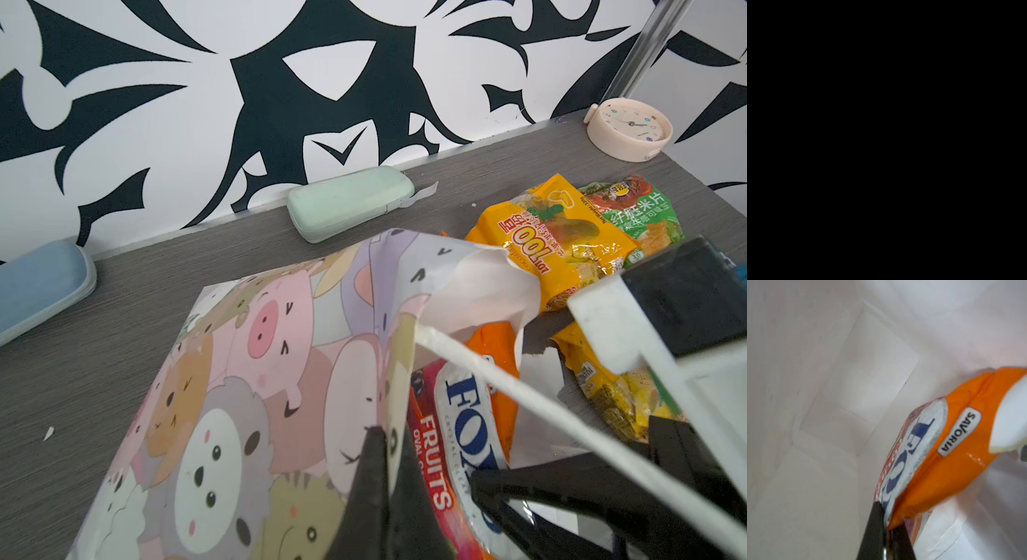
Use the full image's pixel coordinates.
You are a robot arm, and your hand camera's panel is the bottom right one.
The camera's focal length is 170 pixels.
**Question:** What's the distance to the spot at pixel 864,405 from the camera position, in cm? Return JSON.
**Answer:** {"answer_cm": 32.1}

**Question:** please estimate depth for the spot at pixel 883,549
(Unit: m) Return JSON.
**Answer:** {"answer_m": 0.062}

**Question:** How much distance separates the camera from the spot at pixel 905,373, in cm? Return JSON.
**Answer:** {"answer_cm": 29.4}

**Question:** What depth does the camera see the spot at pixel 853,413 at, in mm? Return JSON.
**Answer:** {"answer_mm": 324}

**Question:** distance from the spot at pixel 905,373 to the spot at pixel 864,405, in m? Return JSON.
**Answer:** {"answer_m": 0.091}

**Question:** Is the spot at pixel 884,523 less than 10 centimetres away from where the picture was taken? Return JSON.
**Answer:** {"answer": true}

